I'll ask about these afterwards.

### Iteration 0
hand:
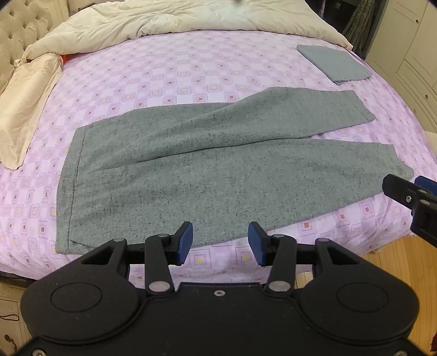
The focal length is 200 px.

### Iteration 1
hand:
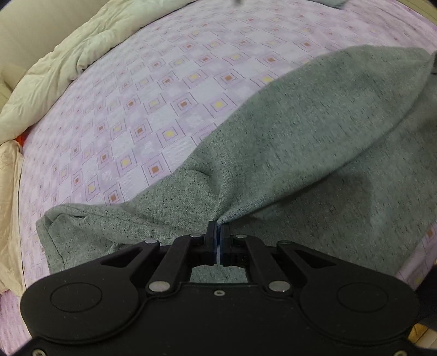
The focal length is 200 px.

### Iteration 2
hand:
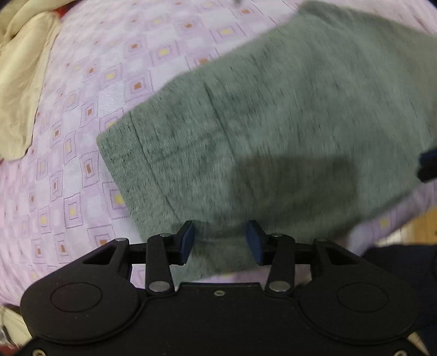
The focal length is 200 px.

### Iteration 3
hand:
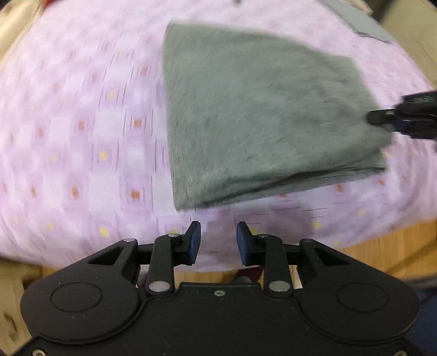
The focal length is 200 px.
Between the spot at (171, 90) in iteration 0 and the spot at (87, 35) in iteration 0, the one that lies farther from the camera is the spot at (87, 35) in iteration 0.
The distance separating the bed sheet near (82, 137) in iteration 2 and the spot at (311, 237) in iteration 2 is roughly 273 mm.
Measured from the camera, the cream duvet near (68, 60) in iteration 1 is 548 mm away.
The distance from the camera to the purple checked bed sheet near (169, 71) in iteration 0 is 582 mm.
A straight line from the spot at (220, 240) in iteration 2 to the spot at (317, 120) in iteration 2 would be 124 mm long.
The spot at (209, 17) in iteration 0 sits 725 mm from the camera.
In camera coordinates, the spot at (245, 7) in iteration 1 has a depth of 423 mm.
